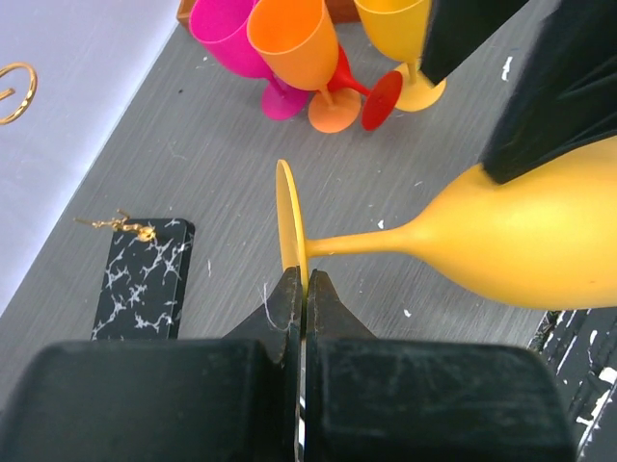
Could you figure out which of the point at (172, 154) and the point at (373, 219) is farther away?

the point at (172, 154)

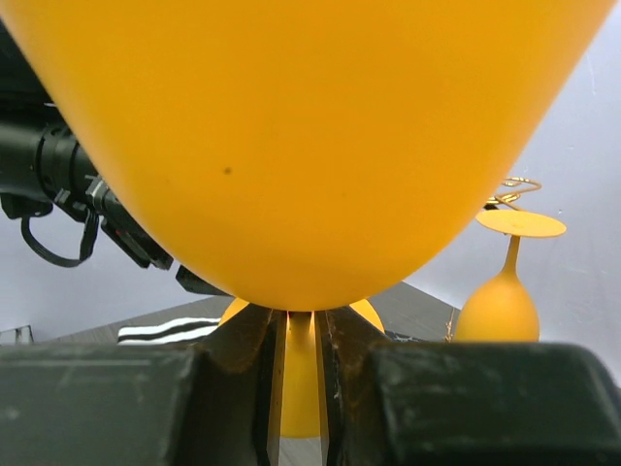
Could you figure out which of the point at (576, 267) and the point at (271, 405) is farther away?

the point at (576, 267)

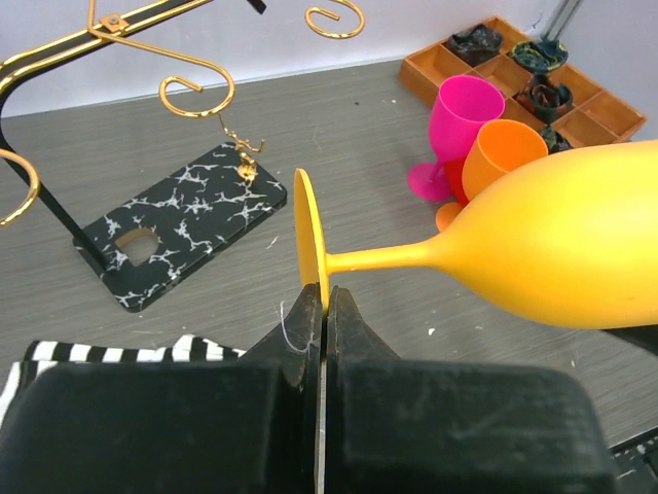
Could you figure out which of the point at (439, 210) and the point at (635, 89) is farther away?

the point at (635, 89)

